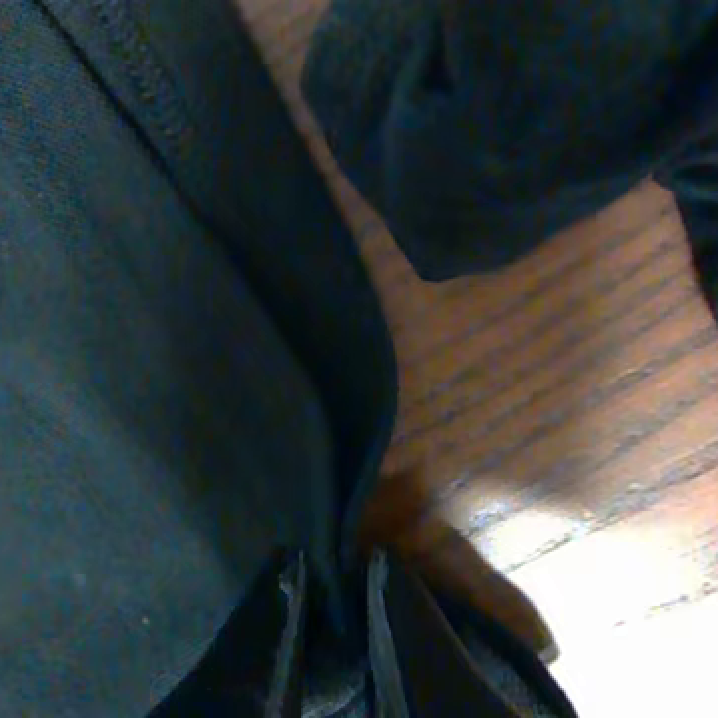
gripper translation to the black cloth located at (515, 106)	Right: 0.018 meters; up: 0.067 meters; back: 0.005 meters.
